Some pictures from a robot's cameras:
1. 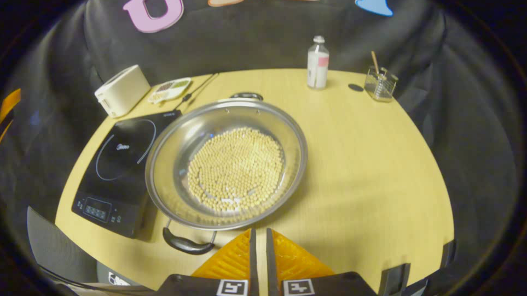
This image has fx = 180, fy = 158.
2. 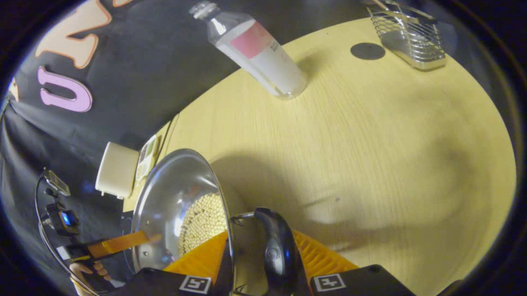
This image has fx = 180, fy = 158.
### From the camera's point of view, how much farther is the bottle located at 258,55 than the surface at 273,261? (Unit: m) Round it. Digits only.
0.09

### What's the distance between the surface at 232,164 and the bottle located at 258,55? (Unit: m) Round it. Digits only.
0.17

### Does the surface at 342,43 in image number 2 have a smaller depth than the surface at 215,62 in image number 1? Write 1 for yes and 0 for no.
1

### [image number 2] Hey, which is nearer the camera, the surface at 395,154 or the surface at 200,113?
surface at 395,154

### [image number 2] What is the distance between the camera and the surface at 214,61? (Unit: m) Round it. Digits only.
0.36

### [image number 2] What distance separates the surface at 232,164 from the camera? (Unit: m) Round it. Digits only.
0.25

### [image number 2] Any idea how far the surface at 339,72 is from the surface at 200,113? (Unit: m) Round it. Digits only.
0.32

